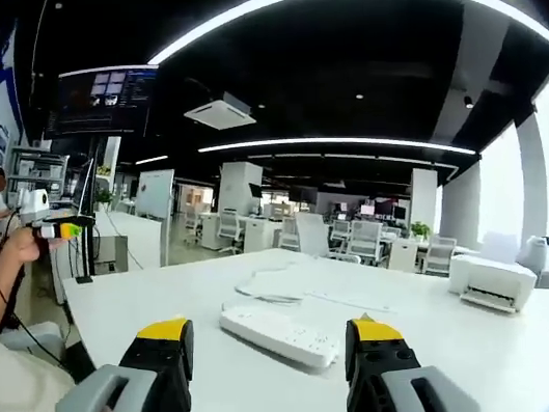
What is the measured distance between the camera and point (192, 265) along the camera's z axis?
0.77 meters

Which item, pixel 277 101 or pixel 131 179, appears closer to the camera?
pixel 277 101

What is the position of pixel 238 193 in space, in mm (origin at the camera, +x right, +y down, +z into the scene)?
(-810, -283, 4857)

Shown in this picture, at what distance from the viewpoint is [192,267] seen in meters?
0.74

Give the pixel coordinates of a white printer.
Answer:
(493, 280)

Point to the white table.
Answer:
[498, 371]

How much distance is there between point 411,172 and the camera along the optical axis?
16.279 feet

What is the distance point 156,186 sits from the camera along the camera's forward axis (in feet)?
8.16

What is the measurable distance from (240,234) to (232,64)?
2933 millimetres

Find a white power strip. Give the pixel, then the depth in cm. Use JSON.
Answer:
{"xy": [280, 336], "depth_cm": 31.1}

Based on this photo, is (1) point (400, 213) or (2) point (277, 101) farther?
(1) point (400, 213)

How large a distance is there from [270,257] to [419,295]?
72.2cm

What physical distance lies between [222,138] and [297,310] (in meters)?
4.90

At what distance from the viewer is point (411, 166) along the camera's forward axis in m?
4.87

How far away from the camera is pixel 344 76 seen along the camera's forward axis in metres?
2.38

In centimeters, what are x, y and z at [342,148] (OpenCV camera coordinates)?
(157.1, -133.1, 476.4)

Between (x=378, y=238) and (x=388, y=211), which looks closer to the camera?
(x=378, y=238)

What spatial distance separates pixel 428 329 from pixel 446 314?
0.15 meters

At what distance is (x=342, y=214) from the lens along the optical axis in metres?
5.43

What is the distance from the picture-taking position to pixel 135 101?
0.73 metres
